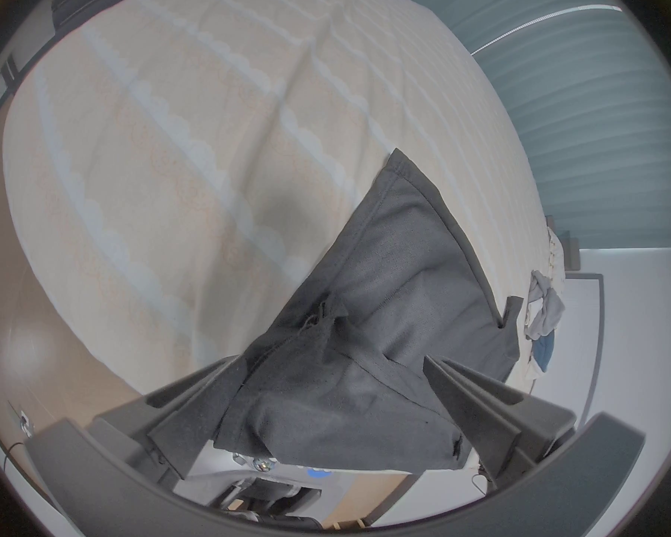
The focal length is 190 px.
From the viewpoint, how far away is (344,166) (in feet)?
0.472

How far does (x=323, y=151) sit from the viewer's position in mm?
135

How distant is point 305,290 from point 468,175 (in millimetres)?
307

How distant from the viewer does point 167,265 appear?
0.290 ft

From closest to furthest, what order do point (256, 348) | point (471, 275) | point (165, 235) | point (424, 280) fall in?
point (165, 235) < point (256, 348) < point (424, 280) < point (471, 275)

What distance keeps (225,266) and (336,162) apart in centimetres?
11.2

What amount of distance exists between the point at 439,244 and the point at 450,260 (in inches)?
1.17

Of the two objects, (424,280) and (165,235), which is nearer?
(165,235)

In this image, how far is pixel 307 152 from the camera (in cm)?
12.9

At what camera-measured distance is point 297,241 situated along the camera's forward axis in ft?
0.420

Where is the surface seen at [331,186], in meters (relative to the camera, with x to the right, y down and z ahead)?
(-0.003, -0.062, 0.139)

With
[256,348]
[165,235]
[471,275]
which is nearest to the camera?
[165,235]

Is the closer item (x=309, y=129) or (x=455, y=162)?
(x=309, y=129)

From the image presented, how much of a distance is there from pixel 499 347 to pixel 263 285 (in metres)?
0.449

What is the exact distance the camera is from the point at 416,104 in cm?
19.5

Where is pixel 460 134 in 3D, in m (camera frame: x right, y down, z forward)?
(0.211, -0.224, 0.249)

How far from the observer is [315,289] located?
0.424 feet

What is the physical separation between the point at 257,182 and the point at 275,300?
3.06 inches

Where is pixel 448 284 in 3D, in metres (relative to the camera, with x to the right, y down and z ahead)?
(0.125, 0.018, 0.196)

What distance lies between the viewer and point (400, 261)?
162 mm

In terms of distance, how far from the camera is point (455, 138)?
0.237 meters

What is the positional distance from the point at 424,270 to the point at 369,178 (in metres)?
0.100

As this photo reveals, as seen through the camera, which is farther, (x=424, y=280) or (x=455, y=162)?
(x=455, y=162)
